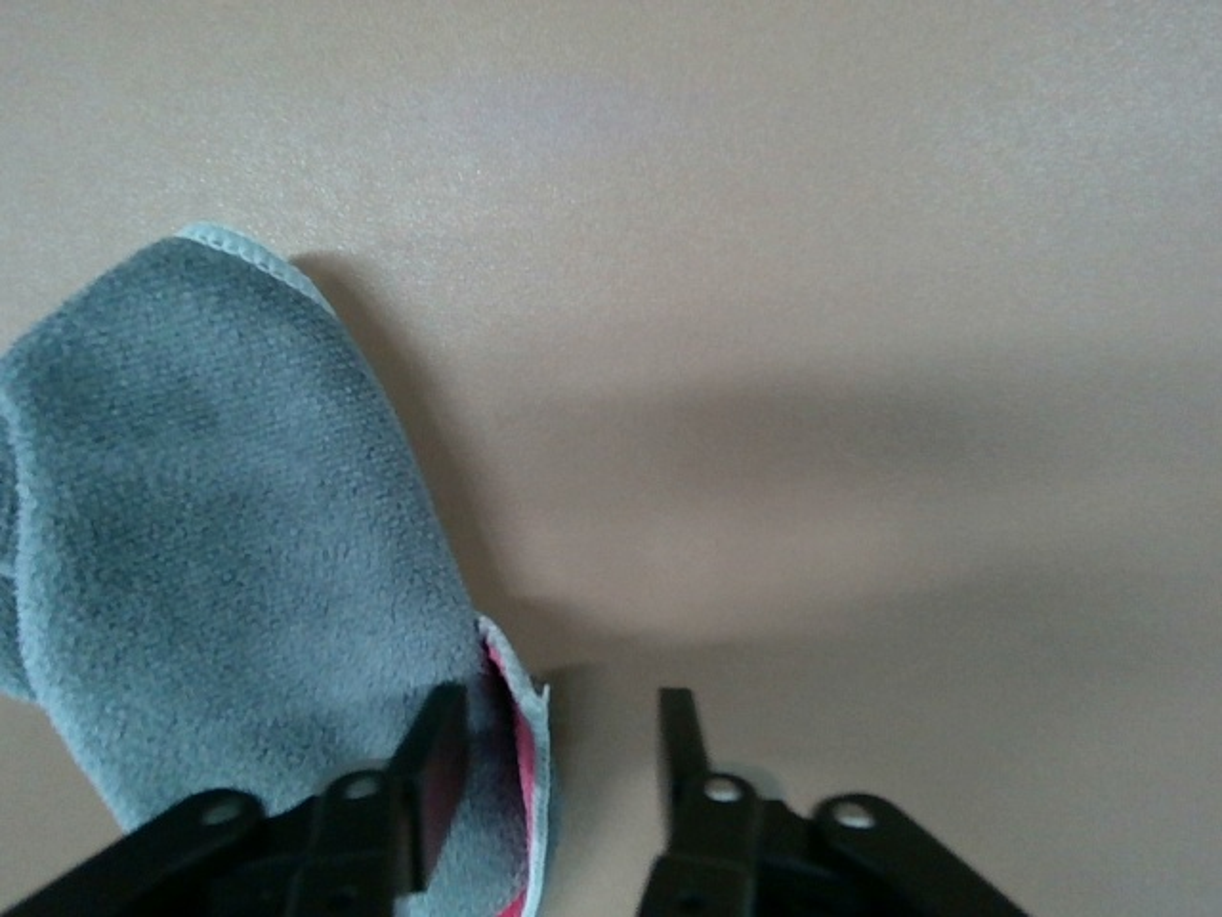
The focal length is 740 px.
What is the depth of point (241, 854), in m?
0.105
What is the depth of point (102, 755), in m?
0.154
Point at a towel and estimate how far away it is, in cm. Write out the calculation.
Pixel: (235, 610)
Edges: (61, 732), (439, 526)
Size in the image = sqrt((439 - 61)^2 + (732 - 526)^2) = 430 px
True size: about 8.8 cm
Depth = focal length * true size / size in the image = 740 * 8.8 / 430 = 15.1 cm
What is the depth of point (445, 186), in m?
0.167
